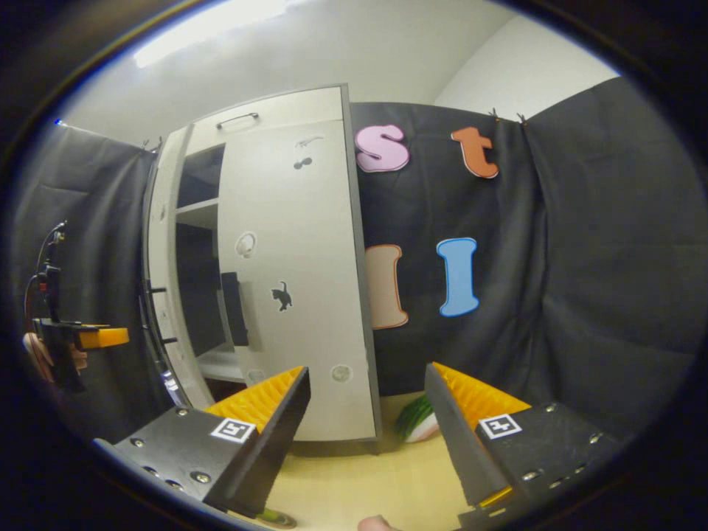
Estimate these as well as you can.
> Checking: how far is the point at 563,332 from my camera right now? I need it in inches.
24 in
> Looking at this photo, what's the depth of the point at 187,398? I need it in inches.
16 in
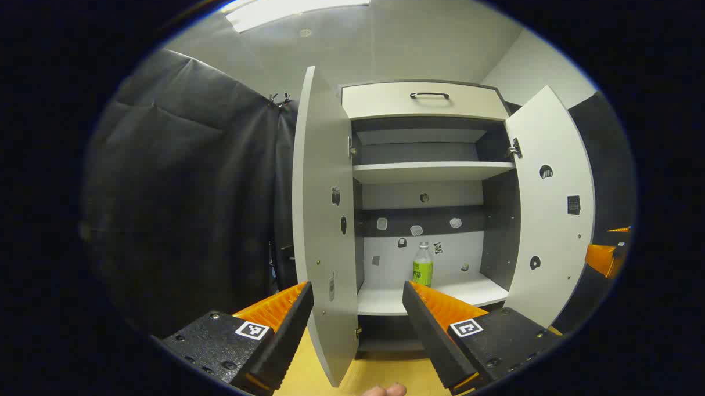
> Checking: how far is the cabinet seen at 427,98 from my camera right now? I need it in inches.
17 in
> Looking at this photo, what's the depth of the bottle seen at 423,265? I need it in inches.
19 in
